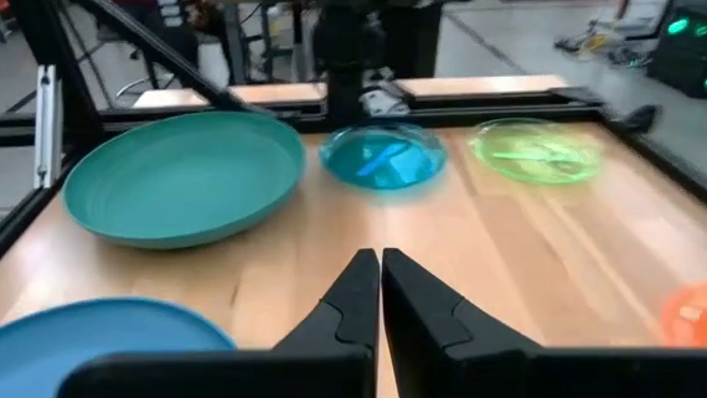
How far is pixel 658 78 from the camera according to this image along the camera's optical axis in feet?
10.022

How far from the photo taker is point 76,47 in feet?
1.634

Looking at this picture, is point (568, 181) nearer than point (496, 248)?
No

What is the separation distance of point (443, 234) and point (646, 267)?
17.6 centimetres

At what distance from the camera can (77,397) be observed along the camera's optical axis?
0.113ft

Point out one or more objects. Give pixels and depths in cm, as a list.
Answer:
- small teal plate (382, 154): 50.3 cm

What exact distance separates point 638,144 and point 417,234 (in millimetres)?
342

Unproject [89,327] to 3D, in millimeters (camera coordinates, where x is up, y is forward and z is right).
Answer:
(-95, 286, -194)

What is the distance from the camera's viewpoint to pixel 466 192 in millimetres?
450

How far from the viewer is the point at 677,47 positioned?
2.912 meters

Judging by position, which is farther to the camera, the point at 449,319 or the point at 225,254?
the point at 225,254

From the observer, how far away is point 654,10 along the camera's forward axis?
3737 mm

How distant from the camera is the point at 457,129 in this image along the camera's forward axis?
0.575 meters

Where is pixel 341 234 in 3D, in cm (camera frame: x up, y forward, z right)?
(-3.5, 39.2, -1.2)

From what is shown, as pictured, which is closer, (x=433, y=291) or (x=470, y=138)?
(x=433, y=291)

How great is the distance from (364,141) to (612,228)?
0.291 metres

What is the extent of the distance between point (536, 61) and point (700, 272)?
3.110m

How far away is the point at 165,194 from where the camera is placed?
44.2 centimetres
